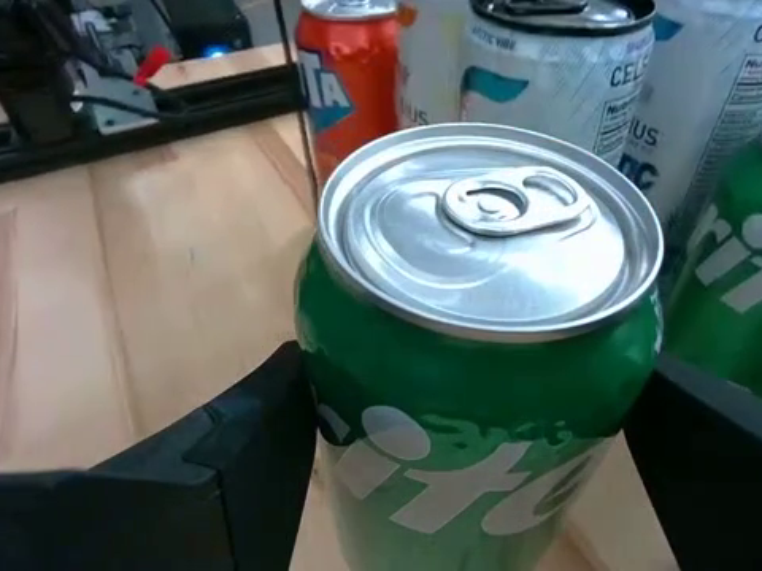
Turning the photo upside down by flipping it top to bottom, on which side would the silver-white can at (556, 56) appear, left or right? -> Right.
Sweeping the red soda can at (348, 29) farther from the silver-white can at (556, 56): fingers go on which side of the red soda can at (348, 29), right or left, in the camera view? -> Right.
If the red soda can at (348, 29) and the green Sprite can at (478, 310) exchange spots in this image, where does the green Sprite can at (478, 310) sit relative to the red soda can at (348, 29), left or right? -> Left.
Suppose you list the objects from nearest to farthest relative to the camera. Is the silver-white can at (556, 56) listed earlier than the red soda can at (348, 29)? -> Yes.
